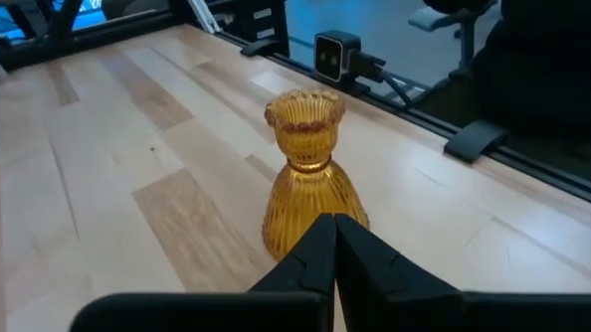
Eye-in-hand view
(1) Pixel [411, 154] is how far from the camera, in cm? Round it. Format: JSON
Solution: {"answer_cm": 27}
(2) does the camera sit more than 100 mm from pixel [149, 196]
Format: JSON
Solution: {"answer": true}
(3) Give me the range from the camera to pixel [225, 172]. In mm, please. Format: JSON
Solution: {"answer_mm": 276}
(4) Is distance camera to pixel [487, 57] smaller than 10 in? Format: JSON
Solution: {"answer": false}
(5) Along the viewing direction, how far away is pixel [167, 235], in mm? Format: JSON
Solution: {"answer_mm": 228}
